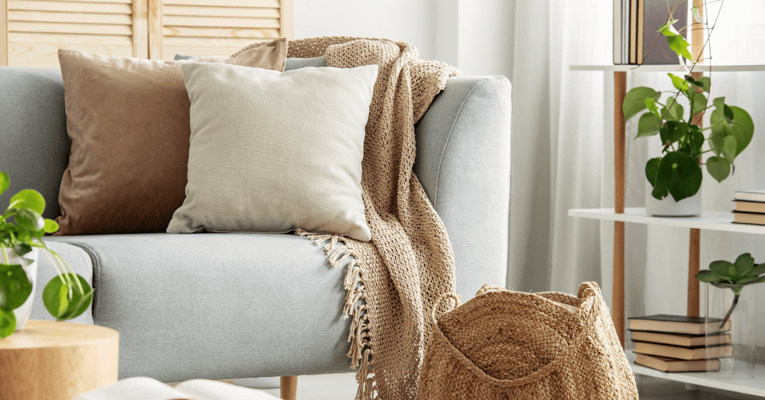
nearest pick (point [231, 204], point [61, 286]): point [61, 286]
nearest pick (the glass vase, the white cushion at pixel [276, 150]): the white cushion
nearest pick (the white plant pot at pixel [672, 204], the brown velvet cushion at pixel [131, 137]): the brown velvet cushion
nearest pick (point [132, 340], point [663, 250]): point [132, 340]
dist the glass vase at pixel [735, 332] to the brown velvet cushion at pixel [131, 137]: 1.56 meters
